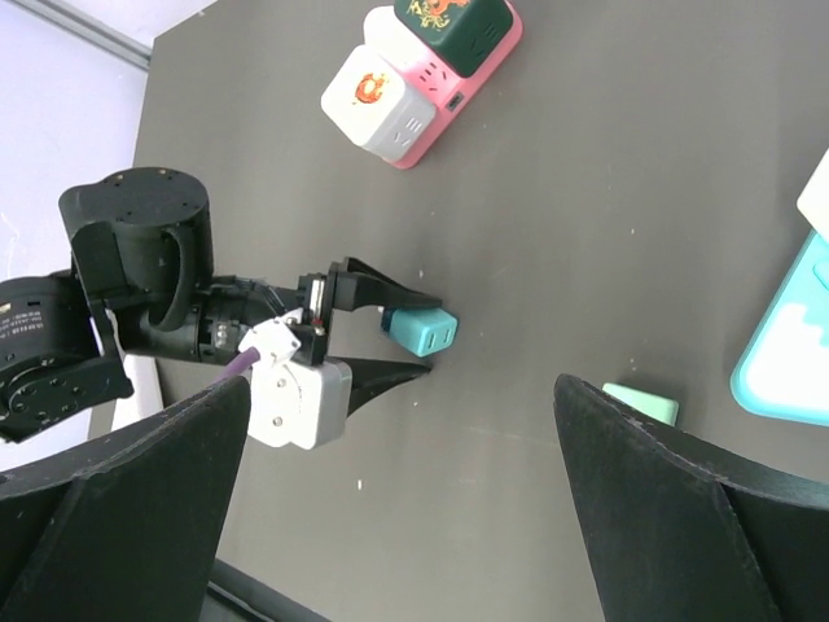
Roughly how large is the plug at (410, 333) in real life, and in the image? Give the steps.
Real size ≈ 5.4 cm
Opposite edges: (386, 334), (456, 332)
Size in pixels = √((456 - 386)² + (334 - 332)²) = 70 px
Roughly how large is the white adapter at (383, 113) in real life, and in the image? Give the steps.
Real size ≈ 7.5 cm
Opposite edges: (338, 73), (414, 141)
Size in pixels = √((414 - 338)² + (141 - 73)²) = 102 px
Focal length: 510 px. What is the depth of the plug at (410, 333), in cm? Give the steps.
Depth = focal length × real size / size in pixels = 510 × 5.4 / 70 = 39.3 cm
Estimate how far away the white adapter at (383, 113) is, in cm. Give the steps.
Depth = focal length × real size / size in pixels = 510 × 7.5 / 102 = 37.5 cm
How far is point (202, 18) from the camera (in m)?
0.73
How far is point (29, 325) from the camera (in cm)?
26.2
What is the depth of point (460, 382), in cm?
38.9
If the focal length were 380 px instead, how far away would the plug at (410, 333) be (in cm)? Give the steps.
Depth = focal length × real size / size in pixels = 380 × 5.4 / 70 = 29.3 cm
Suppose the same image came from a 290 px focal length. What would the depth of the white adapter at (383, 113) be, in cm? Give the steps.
Depth = focal length × real size / size in pixels = 290 × 7.5 / 102 = 21.3 cm
